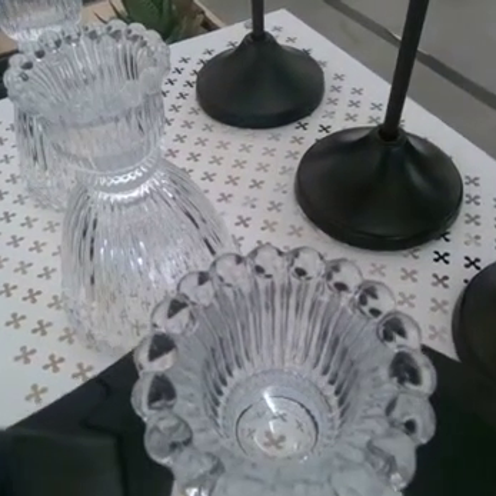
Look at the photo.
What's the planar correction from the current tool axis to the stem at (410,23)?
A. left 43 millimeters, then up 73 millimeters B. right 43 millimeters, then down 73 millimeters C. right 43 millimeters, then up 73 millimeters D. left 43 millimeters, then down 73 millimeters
C. right 43 millimeters, then up 73 millimeters

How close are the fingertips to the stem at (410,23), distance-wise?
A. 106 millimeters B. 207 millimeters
A. 106 millimeters

